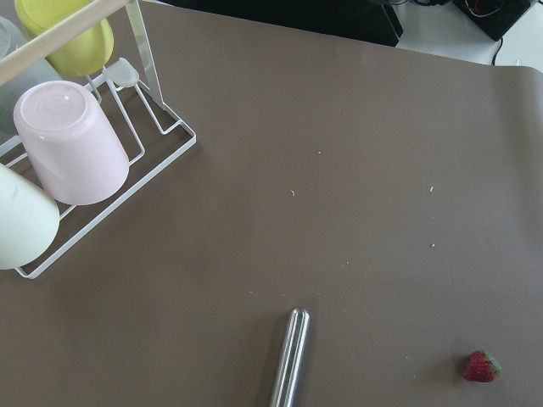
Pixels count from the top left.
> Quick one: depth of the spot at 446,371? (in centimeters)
42.9cm.
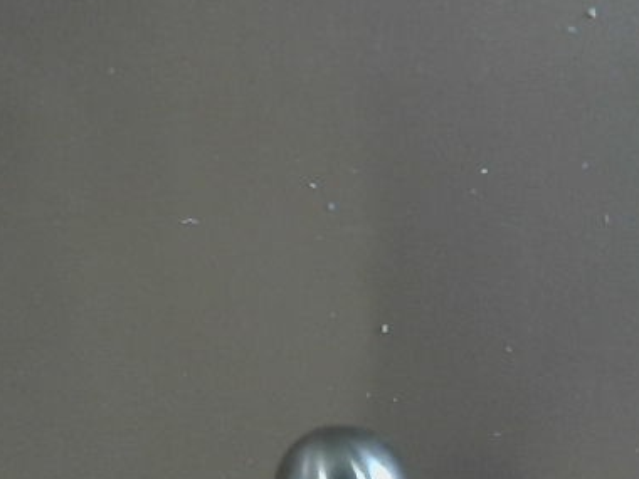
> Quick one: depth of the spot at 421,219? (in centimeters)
19.7cm.
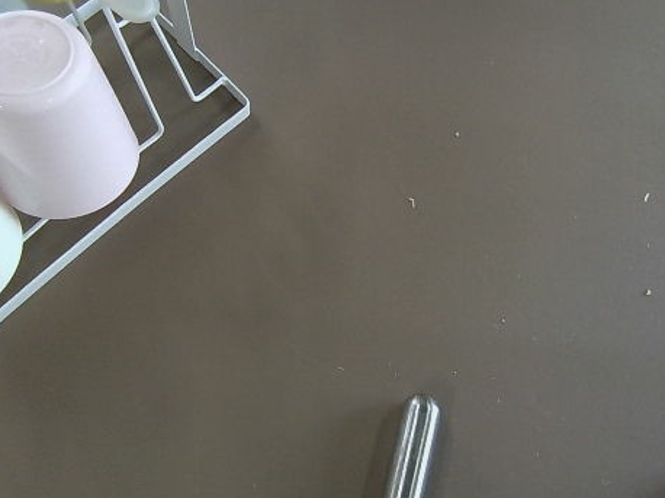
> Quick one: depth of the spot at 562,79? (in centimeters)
50.3cm.
